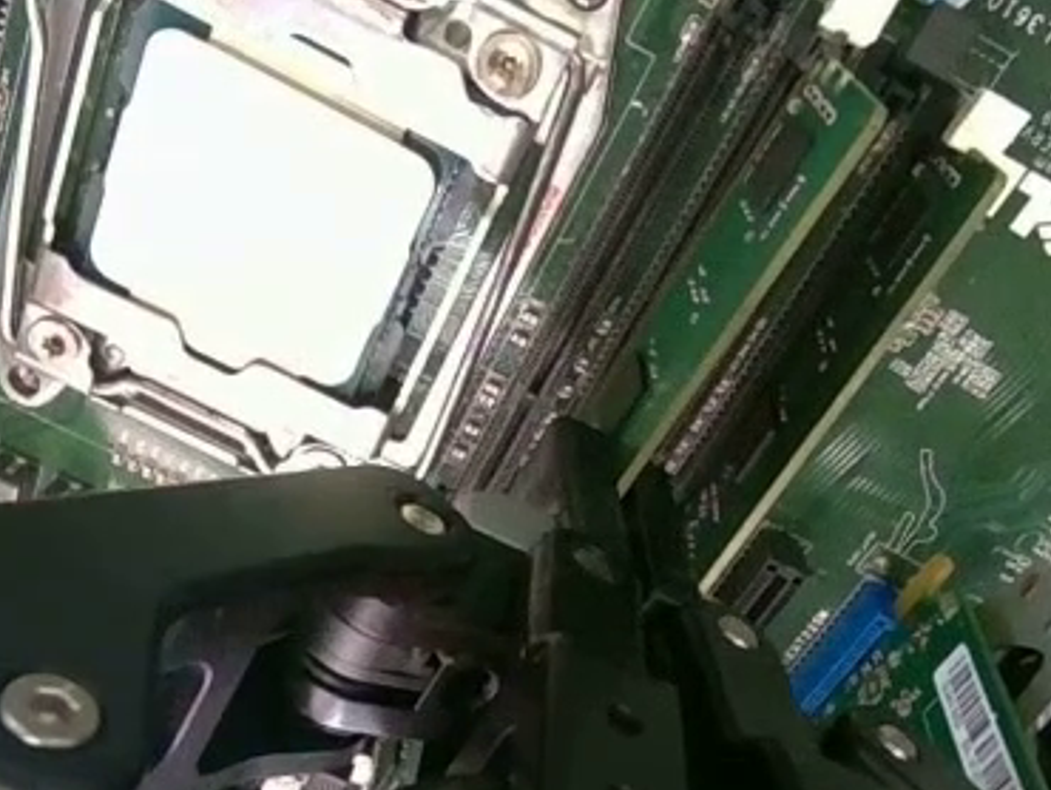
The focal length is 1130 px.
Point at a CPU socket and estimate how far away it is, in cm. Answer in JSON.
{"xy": [325, 137], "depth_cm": 15.4}
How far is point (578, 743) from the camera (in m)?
0.09
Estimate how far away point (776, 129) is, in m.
0.15
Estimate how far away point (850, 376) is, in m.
0.14
